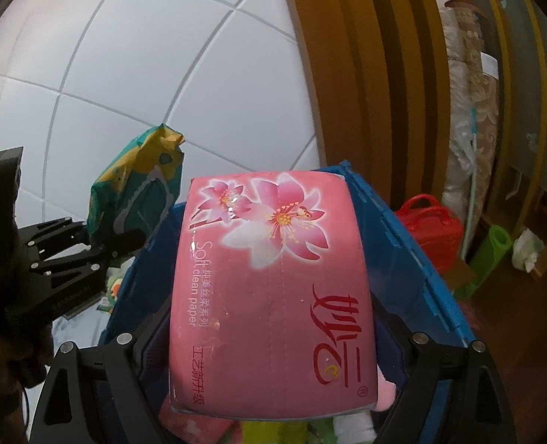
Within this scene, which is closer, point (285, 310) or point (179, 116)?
point (285, 310)

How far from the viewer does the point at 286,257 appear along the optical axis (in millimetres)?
92

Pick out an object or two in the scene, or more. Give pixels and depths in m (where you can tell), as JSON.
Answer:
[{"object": "pink tissue pack", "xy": [274, 293], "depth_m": 0.084}, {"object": "green roll", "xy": [489, 256]}, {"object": "teal pack", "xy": [140, 185]}, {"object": "red basket", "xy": [433, 233], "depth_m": 0.592}, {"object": "blue bin", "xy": [407, 256], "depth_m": 0.236}]

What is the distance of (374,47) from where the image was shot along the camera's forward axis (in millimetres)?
415

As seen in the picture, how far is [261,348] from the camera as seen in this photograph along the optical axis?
7.3 cm

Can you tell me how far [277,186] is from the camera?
11.0 centimetres

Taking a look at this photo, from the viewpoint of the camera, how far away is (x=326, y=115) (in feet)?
1.799

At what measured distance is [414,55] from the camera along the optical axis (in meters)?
0.430

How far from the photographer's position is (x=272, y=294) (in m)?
0.084

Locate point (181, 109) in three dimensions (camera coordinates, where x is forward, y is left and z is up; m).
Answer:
(0.566, 0.263, 0.324)

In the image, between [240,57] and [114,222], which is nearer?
[114,222]

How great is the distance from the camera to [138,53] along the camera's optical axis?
1.421ft

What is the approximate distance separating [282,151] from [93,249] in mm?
630

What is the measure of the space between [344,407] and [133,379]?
2.88 inches

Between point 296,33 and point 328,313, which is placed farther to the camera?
point 296,33

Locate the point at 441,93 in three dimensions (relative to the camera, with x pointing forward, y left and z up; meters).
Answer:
(0.501, -0.540, 0.419)

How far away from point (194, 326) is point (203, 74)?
65.6cm

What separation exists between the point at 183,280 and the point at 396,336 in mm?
86
